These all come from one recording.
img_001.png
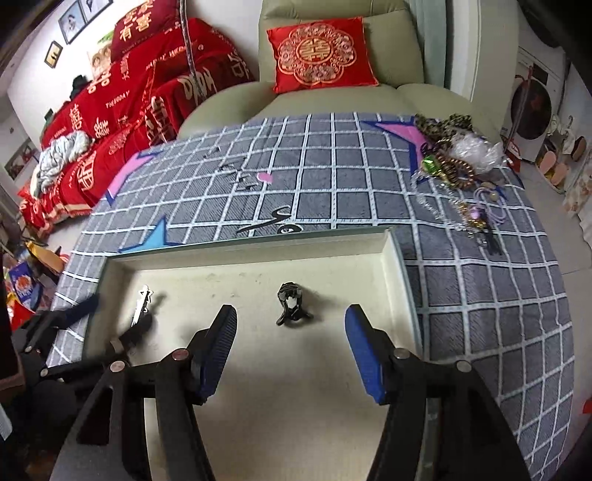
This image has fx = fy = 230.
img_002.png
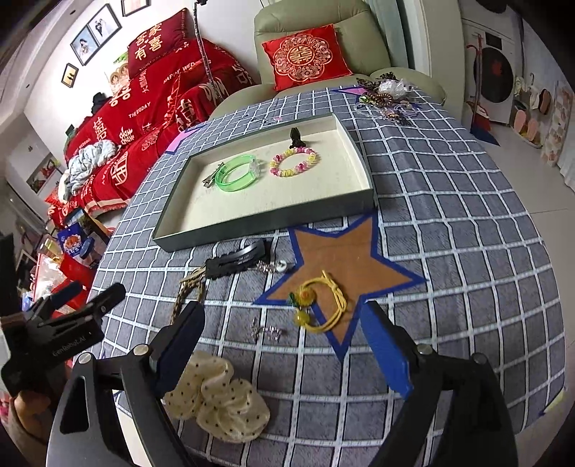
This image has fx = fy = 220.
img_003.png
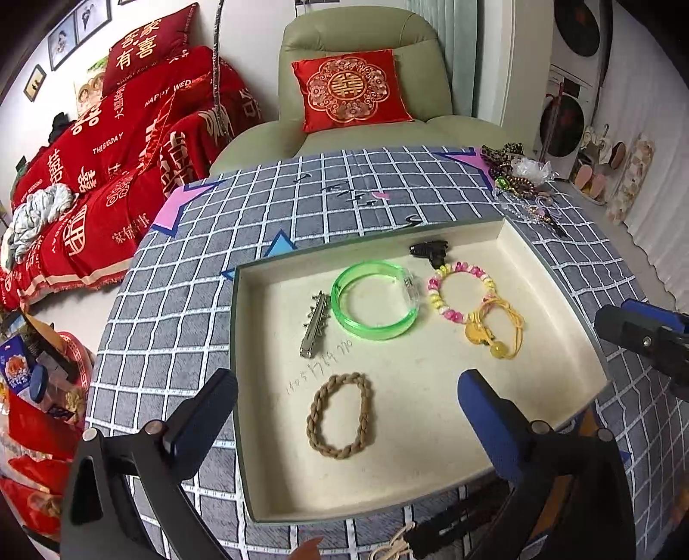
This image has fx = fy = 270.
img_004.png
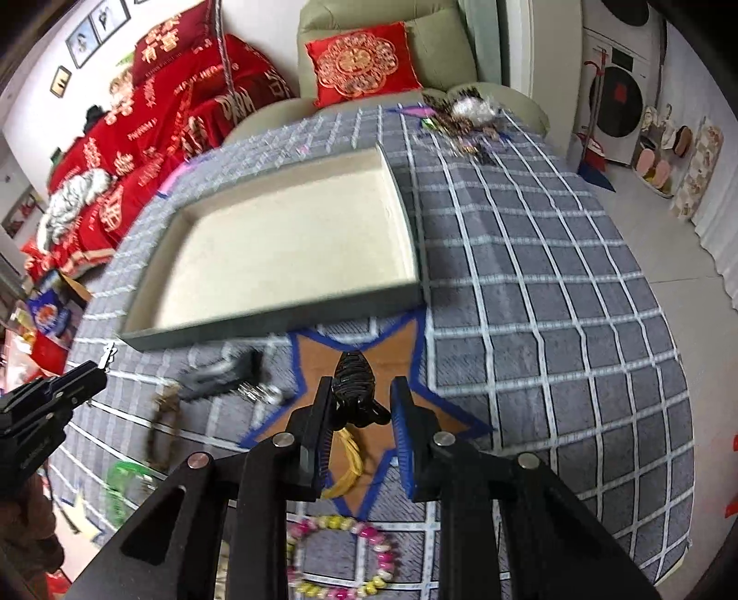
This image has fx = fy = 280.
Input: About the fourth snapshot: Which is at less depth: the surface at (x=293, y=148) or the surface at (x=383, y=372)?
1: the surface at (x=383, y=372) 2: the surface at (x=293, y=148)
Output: 1
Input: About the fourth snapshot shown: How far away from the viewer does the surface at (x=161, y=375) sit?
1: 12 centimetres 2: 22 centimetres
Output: 2
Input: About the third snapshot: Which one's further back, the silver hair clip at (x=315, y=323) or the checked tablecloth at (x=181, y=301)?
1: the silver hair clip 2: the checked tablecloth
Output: 2
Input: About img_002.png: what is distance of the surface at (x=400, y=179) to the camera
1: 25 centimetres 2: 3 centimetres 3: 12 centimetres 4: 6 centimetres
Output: 1
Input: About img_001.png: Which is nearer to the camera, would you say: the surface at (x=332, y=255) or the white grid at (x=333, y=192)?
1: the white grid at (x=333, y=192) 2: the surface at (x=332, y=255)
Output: 2
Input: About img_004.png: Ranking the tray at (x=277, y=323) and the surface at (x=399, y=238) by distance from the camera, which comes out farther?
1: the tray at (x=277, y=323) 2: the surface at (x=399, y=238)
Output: 2
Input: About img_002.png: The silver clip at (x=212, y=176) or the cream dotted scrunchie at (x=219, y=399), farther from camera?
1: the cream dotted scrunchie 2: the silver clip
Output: 2
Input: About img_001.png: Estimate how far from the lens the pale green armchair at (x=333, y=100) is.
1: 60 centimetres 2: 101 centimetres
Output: 1
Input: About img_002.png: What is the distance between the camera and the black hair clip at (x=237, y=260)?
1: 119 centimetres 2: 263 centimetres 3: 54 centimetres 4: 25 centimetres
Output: 4
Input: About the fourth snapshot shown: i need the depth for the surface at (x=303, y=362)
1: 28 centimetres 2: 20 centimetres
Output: 2
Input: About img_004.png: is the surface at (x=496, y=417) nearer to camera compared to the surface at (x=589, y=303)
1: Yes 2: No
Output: 1
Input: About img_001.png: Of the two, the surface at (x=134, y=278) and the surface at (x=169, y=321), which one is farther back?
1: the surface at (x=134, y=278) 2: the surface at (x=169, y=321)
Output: 1
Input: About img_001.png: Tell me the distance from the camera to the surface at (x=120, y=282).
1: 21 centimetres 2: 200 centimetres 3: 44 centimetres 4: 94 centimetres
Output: 1
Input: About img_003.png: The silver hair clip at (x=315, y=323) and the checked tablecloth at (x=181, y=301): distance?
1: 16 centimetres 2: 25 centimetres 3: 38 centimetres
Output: 1
